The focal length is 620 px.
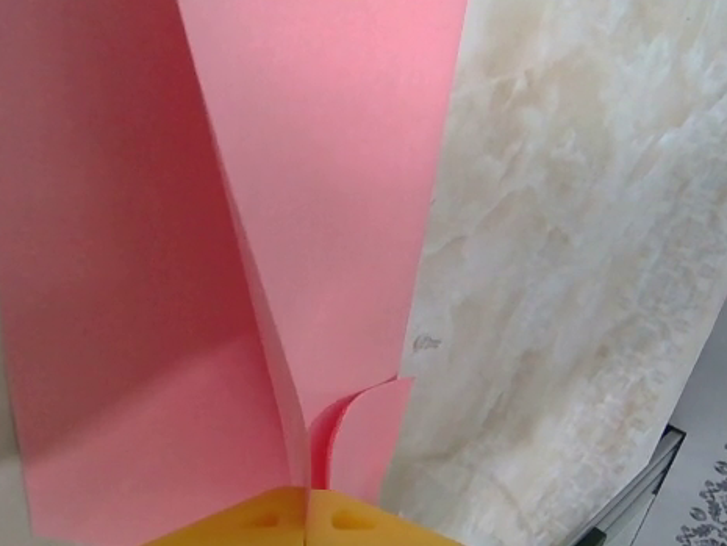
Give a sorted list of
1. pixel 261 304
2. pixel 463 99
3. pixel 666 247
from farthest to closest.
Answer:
pixel 666 247 > pixel 463 99 > pixel 261 304

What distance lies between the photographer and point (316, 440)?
147 mm

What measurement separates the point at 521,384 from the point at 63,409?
0.186 metres

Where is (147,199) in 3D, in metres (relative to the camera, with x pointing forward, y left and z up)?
(0.088, 0.032, 0.011)

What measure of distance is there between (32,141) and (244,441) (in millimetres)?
75

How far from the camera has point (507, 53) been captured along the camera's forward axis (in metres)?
0.148

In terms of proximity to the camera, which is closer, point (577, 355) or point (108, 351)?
point (108, 351)

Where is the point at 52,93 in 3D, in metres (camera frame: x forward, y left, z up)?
(0.073, 0.038, 0.022)

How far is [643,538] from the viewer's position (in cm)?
69.2

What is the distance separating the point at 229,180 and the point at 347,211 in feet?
0.104

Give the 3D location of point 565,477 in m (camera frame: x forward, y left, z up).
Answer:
(0.357, -0.114, -0.117)

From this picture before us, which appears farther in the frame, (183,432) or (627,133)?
(627,133)

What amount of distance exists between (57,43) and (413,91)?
0.073 meters

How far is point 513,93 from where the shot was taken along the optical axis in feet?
0.514

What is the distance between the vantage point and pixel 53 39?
0.071 meters

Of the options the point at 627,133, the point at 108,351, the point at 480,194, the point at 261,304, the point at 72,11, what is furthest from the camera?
the point at 627,133

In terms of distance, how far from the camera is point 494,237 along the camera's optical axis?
179 millimetres

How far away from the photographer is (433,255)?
158 mm

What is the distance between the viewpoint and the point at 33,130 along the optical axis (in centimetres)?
7.3

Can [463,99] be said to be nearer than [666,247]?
Yes

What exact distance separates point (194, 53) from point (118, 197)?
0.023m

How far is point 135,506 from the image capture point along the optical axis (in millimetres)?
109

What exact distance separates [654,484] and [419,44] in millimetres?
645
